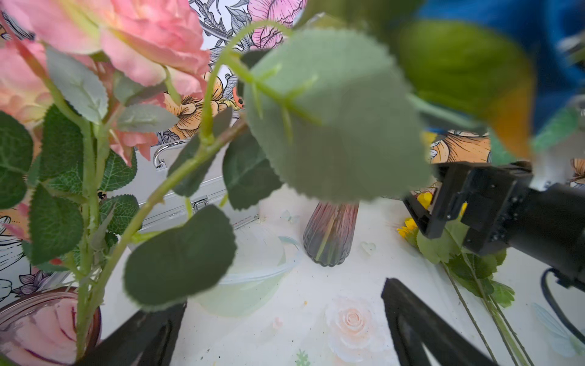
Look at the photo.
How far left/right must the TCP travel to sit in line with the vase @ <327, 237>? Give it in cm.
Answer: 7.8cm right
How far ahead of the fingertips, along the approach axis, is the vase @ <327, 237>? Give it in cm.
Answer: 23.4cm
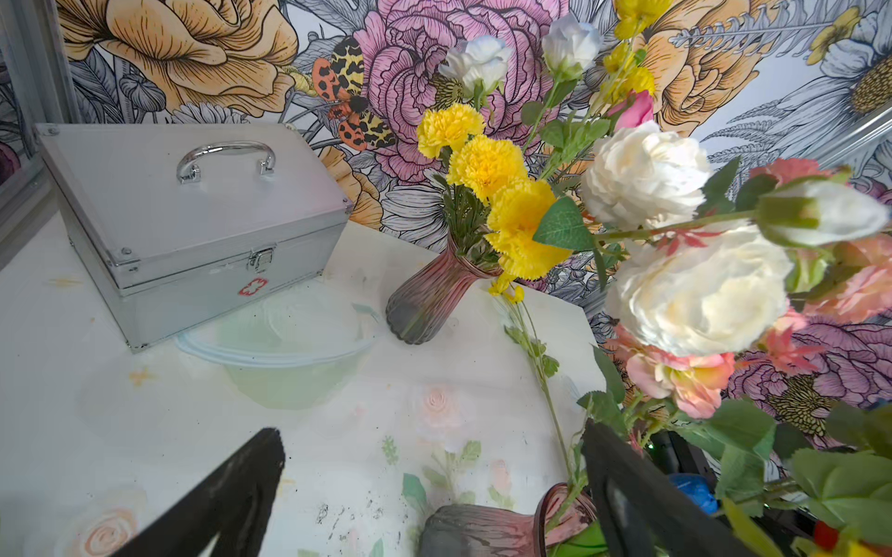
How far left/right must the TCP travel to sit in line with the green leaf @ <562, 230>? Give it in cm.
Answer: 7.9cm right
How far ahead of the fingertips, along the approach axis, is the red emblem? Give it in cm.
Answer: 29.6cm
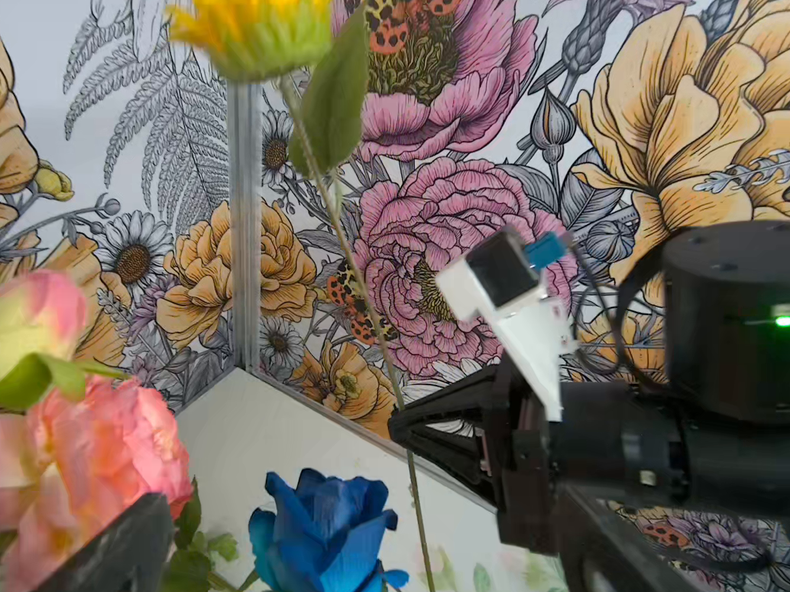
How far left/right must the TCP travel to sit in line with the green leaf @ <345, 71>? Give it in cm.
Answer: 1.0cm left
How far ahead of the fingertips, along the approach axis, is the green leaf @ <345, 71>? Give it in cm.
Answer: 14.5cm
